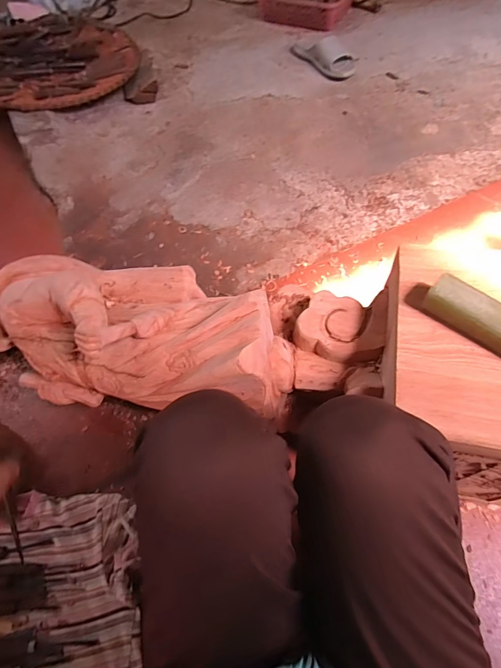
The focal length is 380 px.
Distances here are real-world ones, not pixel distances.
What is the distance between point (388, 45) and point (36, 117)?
4.075 feet

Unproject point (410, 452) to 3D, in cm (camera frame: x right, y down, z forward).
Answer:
(12.2, 9.0, 29.0)

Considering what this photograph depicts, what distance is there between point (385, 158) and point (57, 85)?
1.068 metres

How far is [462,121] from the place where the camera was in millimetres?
1110

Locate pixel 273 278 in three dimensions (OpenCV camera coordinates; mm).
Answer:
(54, -127, 882)

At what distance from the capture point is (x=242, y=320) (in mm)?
509

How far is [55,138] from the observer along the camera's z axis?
1116mm

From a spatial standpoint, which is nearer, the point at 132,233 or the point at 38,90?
the point at 132,233

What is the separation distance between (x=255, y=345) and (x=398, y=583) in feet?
0.935

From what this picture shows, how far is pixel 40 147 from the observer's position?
1107 mm

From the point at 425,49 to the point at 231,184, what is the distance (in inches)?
37.38

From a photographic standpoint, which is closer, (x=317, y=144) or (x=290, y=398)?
(x=290, y=398)

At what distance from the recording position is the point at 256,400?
0.506 meters

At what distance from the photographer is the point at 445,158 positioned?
1.050 meters

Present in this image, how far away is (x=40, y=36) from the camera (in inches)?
54.91

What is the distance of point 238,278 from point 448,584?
702 mm

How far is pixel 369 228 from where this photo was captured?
94.3 centimetres

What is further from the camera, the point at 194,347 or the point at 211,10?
the point at 211,10

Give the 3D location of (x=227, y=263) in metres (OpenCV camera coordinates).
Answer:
(-0.056, -0.170, 0.914)

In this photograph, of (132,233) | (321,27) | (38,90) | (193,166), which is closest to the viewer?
(132,233)

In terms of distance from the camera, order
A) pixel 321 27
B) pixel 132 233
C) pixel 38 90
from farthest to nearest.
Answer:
pixel 321 27 → pixel 38 90 → pixel 132 233

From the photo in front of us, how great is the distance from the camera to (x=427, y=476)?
0.292 metres

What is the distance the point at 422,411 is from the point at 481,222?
76.3 centimetres
